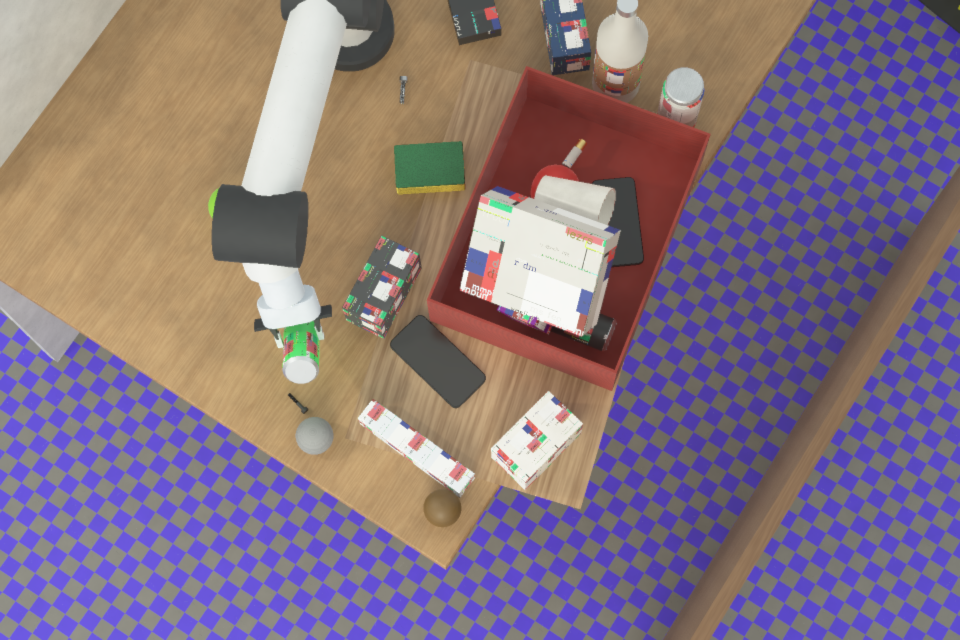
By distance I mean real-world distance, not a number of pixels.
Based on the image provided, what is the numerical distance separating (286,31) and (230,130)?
0.349 metres

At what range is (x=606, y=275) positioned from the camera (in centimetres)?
267.2

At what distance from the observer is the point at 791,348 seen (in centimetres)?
360.1

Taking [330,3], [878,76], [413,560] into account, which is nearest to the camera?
[330,3]

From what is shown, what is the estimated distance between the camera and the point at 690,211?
12.060 feet

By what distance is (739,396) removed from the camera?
11.738ft

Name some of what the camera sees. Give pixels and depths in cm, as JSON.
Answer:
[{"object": "ball", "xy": [442, 508], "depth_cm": 269.8}, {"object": "box", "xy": [382, 287], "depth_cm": 276.0}]

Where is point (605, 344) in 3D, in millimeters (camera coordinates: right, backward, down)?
(189, -2767, 37)

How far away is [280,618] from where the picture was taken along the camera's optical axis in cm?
348.2

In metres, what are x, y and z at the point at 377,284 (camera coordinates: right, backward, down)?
(-0.154, -2.762, -0.053)

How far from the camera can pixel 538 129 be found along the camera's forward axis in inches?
114.25

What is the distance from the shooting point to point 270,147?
8.390 feet

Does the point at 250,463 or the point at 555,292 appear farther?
the point at 250,463

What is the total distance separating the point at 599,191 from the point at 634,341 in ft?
3.049

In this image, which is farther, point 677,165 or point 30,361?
point 30,361

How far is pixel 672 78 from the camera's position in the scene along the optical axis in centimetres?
276.9

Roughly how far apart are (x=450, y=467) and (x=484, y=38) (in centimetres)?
70.7

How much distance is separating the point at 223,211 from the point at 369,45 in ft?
1.664
